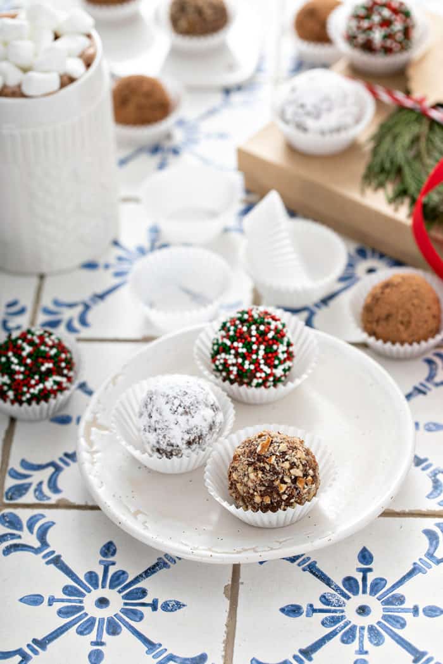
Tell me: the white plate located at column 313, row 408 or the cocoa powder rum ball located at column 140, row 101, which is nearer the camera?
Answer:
Going with the white plate.
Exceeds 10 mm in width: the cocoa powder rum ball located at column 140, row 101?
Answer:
yes
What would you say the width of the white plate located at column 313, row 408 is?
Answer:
About 129 mm, judging by the image.
